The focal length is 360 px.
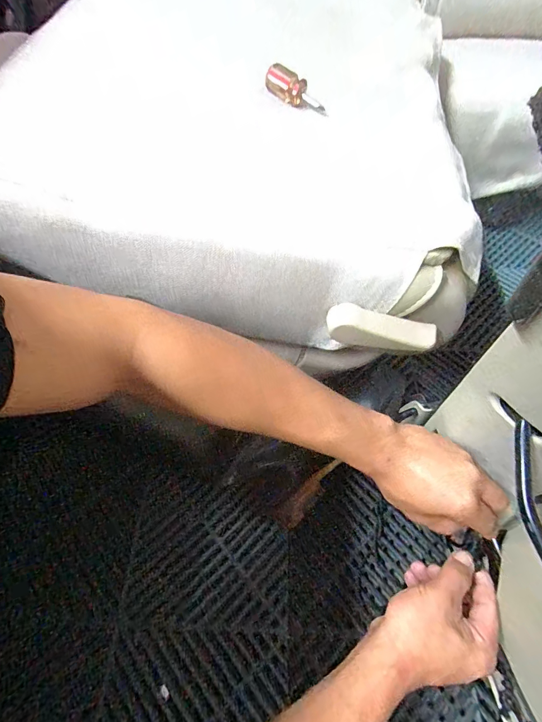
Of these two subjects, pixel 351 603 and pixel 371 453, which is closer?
pixel 371 453

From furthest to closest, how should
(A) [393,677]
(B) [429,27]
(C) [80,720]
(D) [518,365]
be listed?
(B) [429,27]
(C) [80,720]
(A) [393,677]
(D) [518,365]

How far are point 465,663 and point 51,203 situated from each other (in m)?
0.486

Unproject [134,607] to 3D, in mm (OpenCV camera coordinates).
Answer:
(-157, 282, 417)

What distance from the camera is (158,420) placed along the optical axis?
0.403 m

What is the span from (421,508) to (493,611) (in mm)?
106

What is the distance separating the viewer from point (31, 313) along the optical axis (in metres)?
0.210

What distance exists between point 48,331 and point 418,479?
0.302 m

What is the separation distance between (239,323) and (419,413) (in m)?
0.226

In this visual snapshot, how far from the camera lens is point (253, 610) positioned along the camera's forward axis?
42.5 centimetres

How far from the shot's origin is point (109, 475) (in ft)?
1.344

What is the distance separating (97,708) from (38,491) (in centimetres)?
23.1

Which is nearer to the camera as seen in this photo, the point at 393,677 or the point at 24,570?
the point at 393,677

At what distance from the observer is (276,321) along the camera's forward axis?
14.64 inches

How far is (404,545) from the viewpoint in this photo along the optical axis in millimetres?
463

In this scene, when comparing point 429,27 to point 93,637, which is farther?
point 429,27

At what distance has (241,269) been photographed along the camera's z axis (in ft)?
1.055

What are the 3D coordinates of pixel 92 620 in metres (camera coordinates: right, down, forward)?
(-0.198, 0.288, 0.404)

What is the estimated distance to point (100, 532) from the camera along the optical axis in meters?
0.416

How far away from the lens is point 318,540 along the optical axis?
45.2 cm

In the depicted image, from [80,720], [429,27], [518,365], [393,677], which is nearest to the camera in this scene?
[518,365]

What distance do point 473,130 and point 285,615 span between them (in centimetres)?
80.1

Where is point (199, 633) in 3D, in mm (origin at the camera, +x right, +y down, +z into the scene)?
(-81, 310, 414)
